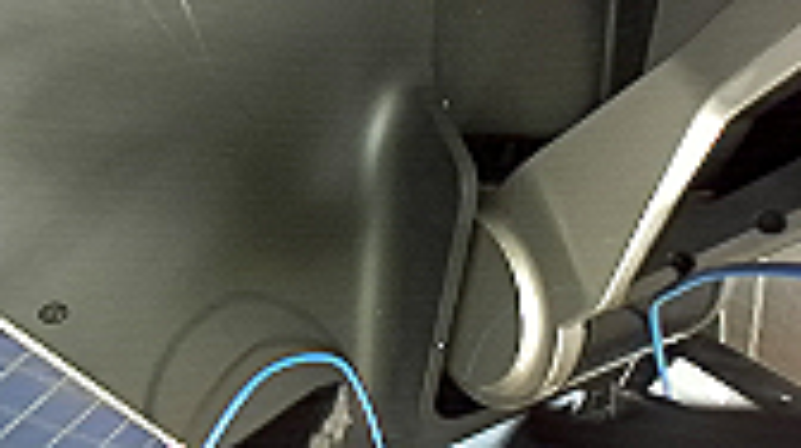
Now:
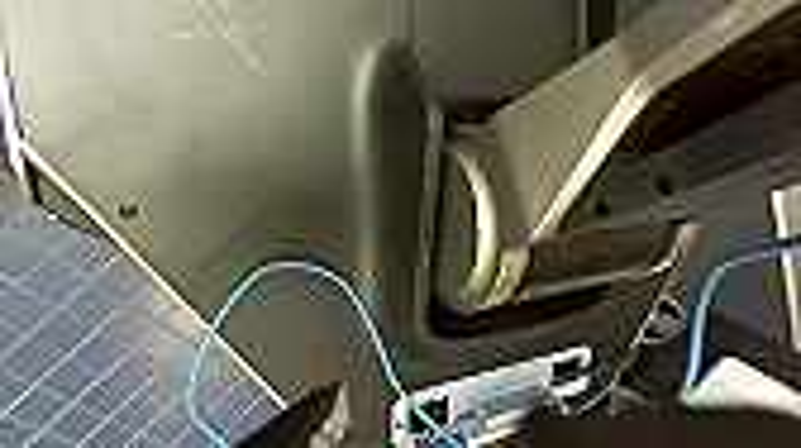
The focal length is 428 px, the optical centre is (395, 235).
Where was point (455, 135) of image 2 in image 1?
[488, 200]
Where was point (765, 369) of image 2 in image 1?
[711, 371]
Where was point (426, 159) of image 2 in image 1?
[455, 236]
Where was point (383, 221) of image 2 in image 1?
[392, 296]
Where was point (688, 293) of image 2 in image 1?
hidden
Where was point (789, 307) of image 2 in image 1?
[719, 298]
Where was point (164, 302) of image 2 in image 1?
hidden
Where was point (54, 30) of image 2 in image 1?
out of view
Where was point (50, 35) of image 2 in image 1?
out of view
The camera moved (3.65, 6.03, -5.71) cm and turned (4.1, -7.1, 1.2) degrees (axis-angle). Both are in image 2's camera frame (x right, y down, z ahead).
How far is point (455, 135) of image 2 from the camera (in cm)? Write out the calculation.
In image 1: (488, 200)
Lens distortion: small
Corrected for the turn = (488, 200) rotated by (-4.1, 7.1, -1.2) degrees = (544, 227)
Shift in y = 227 − 135 = 92 px
Pixels from centre = 227 − 235 = -8 px
Depth = (focal length × move down − pixels from centre × move ahead) / shift = (428 × 6.03 − (-8) × (-5.71)) / 92 = (2580.84 − 45.68) / 92 = 2535.16 / 92 = 27.6 cm
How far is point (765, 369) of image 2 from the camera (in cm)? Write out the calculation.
In image 1: (711, 371)
Lens distortion: small
Corrected for the turn = (711, 371) rotated by (-4.1, 7.1, -1.2) degrees = (816, 415)
Shift in x = 816 − 765 = 51 px
Pixels from centre = 816 − 395 = 421 px
Depth = (focal length × move right − pixels from centre × move ahead) / shift = (428 × 3.65 − 421 × (-5.71)) / 51 = (1562.2 − (-2403.91)) / 51 = 3966.11 / 51 = 77.8 cm
